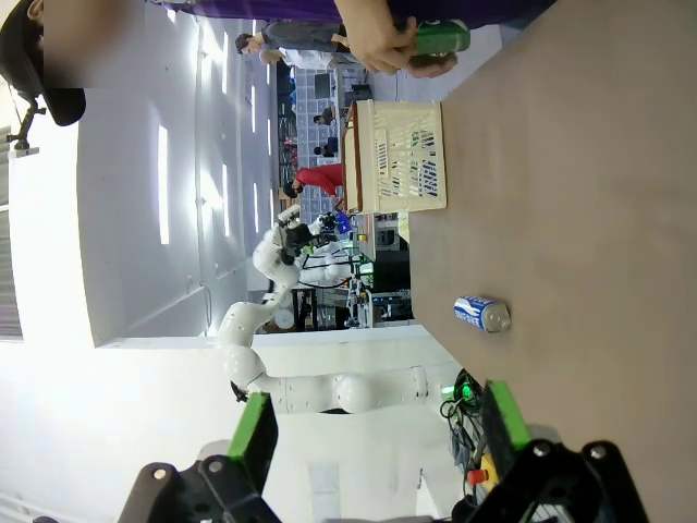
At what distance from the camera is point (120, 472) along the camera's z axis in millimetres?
1539

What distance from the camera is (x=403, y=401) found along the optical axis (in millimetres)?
1076

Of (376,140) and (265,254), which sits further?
(265,254)

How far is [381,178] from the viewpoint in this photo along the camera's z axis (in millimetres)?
810

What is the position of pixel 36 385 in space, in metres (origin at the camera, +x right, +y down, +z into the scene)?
(-1.569, 0.574, 1.557)

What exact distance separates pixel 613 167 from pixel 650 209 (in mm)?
73

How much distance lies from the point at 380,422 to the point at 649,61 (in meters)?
1.491

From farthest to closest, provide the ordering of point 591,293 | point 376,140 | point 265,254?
point 265,254, point 376,140, point 591,293

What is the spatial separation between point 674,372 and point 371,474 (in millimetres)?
1468

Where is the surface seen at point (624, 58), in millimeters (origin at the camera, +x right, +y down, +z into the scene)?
(281, -213, 277)

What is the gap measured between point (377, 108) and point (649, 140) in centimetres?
60.2

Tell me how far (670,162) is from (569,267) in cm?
22.7

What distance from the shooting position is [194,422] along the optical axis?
5.013 feet

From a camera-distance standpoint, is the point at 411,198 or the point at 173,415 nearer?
the point at 411,198

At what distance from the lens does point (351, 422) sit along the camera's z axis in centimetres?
149.8

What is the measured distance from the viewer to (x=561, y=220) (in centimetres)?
46.7

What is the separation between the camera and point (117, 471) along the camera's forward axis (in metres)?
1.539

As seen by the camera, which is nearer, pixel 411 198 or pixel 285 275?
pixel 411 198

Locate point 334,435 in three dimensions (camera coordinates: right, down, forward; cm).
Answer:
(-2.4, 64.3, 149.5)

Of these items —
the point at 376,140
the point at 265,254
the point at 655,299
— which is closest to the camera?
the point at 655,299

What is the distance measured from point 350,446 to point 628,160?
4.786ft

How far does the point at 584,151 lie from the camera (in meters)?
0.393

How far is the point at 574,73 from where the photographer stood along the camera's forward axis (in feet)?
1.227
